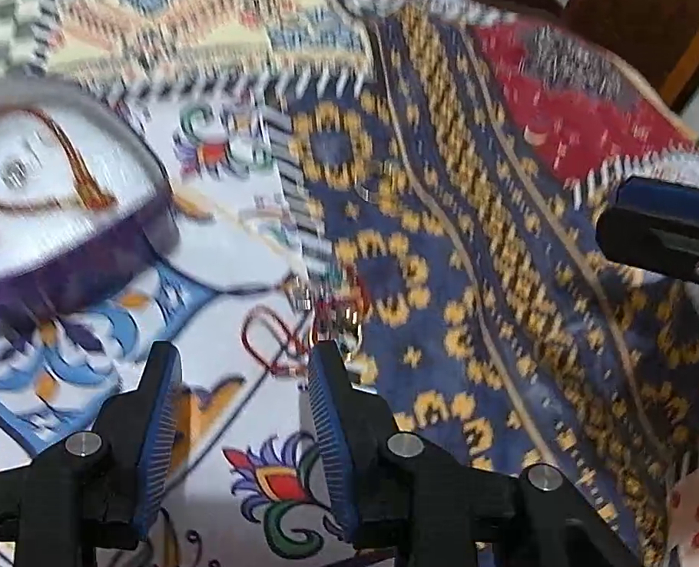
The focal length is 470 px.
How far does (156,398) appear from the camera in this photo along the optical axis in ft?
0.304

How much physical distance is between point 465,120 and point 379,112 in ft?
0.185

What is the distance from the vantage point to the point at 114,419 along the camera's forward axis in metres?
0.084

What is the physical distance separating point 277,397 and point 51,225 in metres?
0.095

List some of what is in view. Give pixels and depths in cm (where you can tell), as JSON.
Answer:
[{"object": "patchwork bedspread", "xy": [476, 173], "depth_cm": 24.5}, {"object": "orange-brown beaded necklace", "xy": [73, 173]}, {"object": "purple heart-shaped jewelry box", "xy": [31, 204], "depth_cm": 13.3}]

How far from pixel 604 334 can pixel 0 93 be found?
0.285 metres

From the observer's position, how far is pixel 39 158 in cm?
14.2

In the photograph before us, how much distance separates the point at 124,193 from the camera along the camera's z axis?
139mm

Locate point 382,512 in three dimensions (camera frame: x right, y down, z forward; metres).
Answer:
(0.007, 0.038, 0.073)

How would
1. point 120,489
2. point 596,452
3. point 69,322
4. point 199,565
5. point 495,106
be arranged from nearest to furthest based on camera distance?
point 120,489
point 199,565
point 69,322
point 596,452
point 495,106

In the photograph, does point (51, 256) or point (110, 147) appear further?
point (110, 147)

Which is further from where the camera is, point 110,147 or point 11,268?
point 110,147

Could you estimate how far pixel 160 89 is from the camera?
0.193 m

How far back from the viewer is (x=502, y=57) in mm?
286

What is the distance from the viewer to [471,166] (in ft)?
0.812

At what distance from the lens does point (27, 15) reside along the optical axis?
17.7 centimetres

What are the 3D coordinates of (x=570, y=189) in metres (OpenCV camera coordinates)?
(0.125, -0.048, 0.239)

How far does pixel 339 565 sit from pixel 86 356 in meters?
0.102
